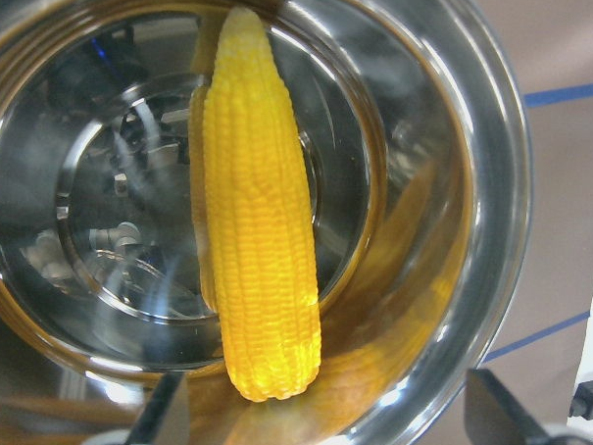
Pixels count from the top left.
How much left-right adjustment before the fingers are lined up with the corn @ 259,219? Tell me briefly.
2.4 cm to the left, approximately.
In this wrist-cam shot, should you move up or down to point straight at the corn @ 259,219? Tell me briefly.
I'd say up.
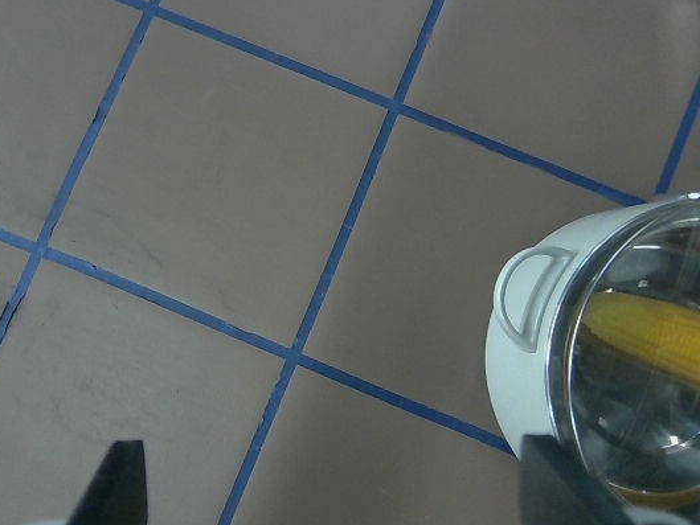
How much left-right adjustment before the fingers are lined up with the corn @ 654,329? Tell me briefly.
25.5 cm to the right, approximately.
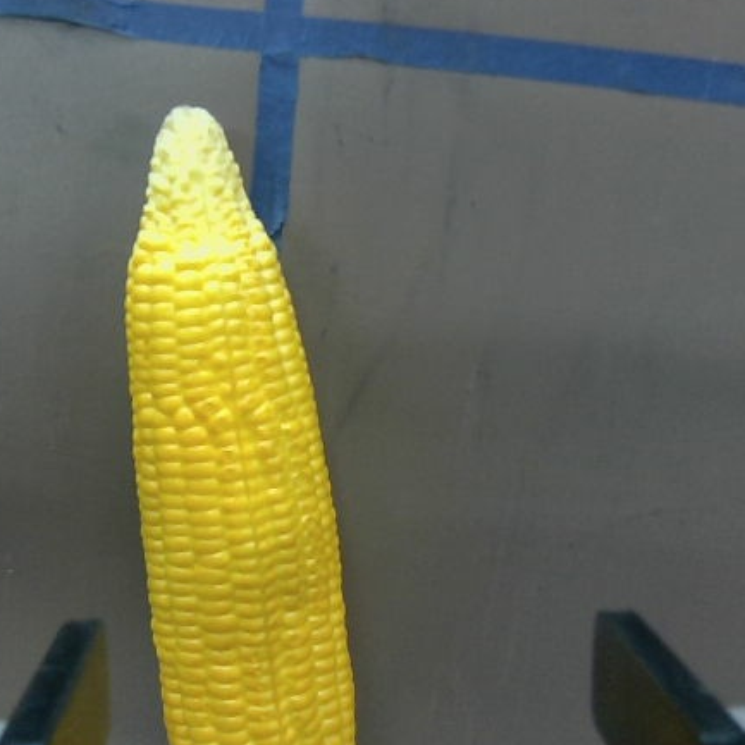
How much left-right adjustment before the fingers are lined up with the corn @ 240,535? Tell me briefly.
2.2 cm to the left, approximately.
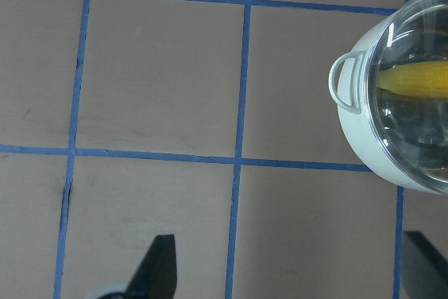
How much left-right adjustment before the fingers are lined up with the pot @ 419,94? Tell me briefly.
19.7 cm to the right, approximately.
